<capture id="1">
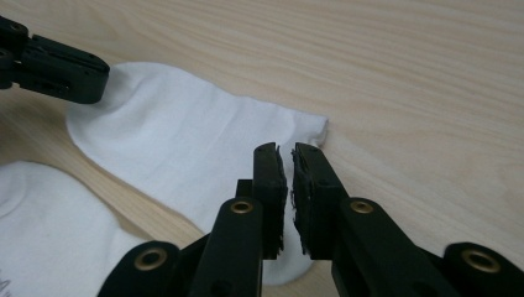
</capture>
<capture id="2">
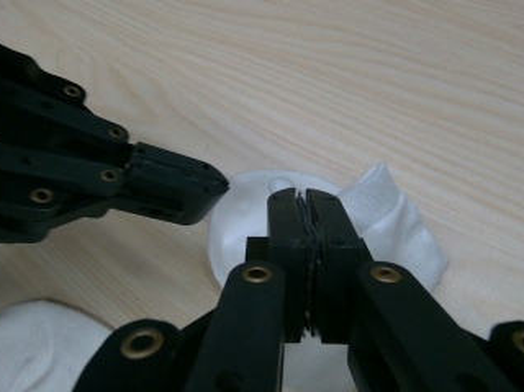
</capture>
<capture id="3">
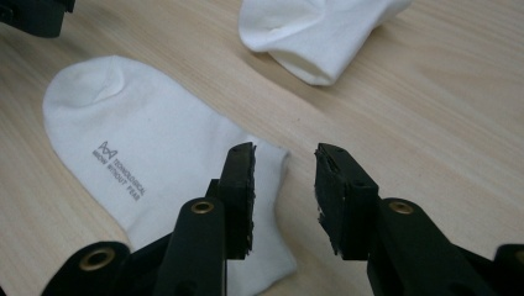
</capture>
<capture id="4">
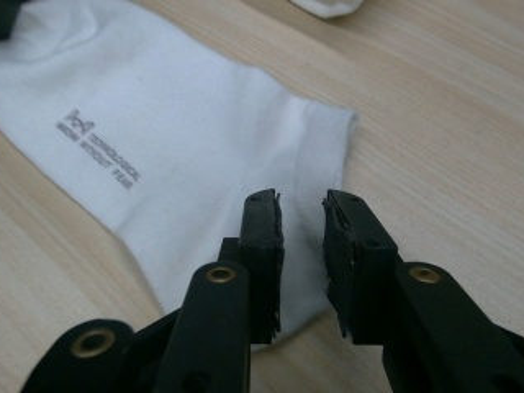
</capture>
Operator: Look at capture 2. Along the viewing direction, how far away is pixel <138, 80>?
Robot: about 24.9cm
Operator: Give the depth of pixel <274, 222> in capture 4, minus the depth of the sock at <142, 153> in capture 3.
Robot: -7.5cm
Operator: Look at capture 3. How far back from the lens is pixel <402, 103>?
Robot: about 16.2cm
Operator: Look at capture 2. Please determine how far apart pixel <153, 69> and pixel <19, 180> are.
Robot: about 16.9cm
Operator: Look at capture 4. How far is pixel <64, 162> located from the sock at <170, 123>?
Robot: about 4.2cm
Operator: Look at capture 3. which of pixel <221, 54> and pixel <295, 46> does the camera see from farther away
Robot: pixel <221, 54>
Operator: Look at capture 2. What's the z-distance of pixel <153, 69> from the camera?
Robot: about 25.3cm
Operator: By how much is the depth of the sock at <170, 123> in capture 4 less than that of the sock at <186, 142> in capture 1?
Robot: 2.8cm
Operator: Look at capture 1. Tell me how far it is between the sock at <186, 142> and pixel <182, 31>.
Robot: about 10.7cm
